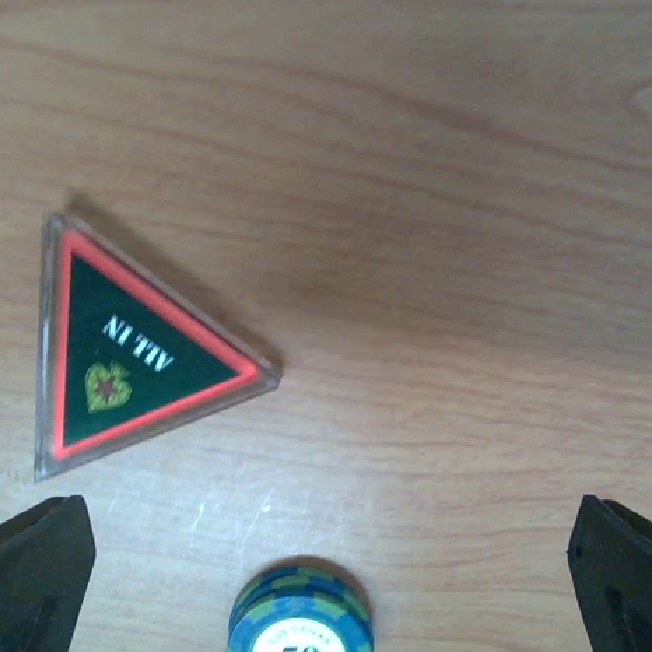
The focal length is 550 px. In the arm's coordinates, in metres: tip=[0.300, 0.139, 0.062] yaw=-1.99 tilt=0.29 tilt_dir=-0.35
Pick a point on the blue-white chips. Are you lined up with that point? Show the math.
Blue-white chips: at (298, 631)
Spot straight below the gripper: (336, 430)
Error right in the image ≈ -0.009 m
Error up in the image ≈ -0.053 m
Image right, in the arm's axes = (cos(yaw), sin(yaw)) = (cos(-1.99), sin(-1.99)) = (-0.407, -0.913)
Image up, in the arm's axes = (-sin(yaw), cos(yaw)) = (0.913, -0.407)
Move = error right × image right + error up × image up = -0.009 × (-0.407, -0.913) + (-0.053) × (0.913, -0.407) = (-0.045, 0.030) m
Goal = tip + move = (0.300, 0.139) + (-0.045, 0.030) = (0.255, 0.169) m
Distance to move = √((-0.045)² + 0.030²) = 0.054 m
Lined up (within 0.02 m)? 0.054 ≥ 0.02, so no
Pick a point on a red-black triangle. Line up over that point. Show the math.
Red-black triangle: at (136, 351)
Spot straight below the gripper: (336, 430)
Error right in the image ≈ -0.050 m
Error up in the image ≈ 0.022 m
Image right, in the arm's axes = (cos(yaw), sin(yaw)) = (cos(-1.99), sin(-1.99)) = (-0.407, -0.913)
Image up, in the arm's axes = (-sin(yaw), cos(yaw)) = (0.913, -0.407)
Move = error right × image right + error up × image up = -0.050 × (-0.407, -0.913) + 0.022 × (0.913, -0.407) = (0.040, 0.037) m
Goal = tip + move = (0.300, 0.139) + (0.040, 0.037) = (0.340, 0.176) m
Distance to move = √(0.040² + 0.037²) = 0.054 m
Lined up before the move (within 0.02 m)? 0.054 ≥ 0.02, so no
